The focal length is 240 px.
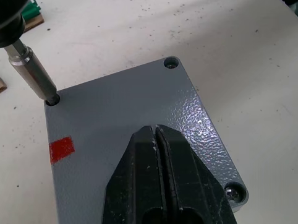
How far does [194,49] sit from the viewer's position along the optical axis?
0.671 ft

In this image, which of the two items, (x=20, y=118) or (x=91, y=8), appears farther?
(x=91, y=8)

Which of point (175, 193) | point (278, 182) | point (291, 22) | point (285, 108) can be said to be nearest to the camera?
point (175, 193)

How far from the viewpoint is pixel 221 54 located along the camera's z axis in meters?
0.200

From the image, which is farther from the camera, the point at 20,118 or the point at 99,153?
the point at 20,118

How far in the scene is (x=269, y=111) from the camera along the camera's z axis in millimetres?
170

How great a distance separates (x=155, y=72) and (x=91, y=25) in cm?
13.2

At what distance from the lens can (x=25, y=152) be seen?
165 millimetres

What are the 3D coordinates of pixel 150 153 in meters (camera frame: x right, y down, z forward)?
(0.000, 0.013, 0.074)

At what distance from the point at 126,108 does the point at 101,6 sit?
167 millimetres

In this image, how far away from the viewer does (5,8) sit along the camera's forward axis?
6.7cm

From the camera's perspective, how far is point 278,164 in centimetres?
15.0

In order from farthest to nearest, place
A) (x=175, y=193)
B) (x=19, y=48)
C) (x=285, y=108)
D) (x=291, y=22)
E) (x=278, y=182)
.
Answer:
(x=291, y=22)
(x=285, y=108)
(x=278, y=182)
(x=19, y=48)
(x=175, y=193)

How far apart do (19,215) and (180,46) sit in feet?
0.567

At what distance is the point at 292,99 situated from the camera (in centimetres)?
17.4

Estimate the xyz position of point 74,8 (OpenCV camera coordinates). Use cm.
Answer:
(-7.7, -10.7, 24.4)

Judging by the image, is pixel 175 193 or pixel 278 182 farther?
pixel 278 182

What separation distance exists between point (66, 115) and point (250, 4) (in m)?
0.202

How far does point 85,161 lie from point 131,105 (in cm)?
3.4

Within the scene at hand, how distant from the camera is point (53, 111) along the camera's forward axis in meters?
0.118

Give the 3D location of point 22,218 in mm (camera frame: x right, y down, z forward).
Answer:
(-77, 65, 141)

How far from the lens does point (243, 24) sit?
0.216 metres
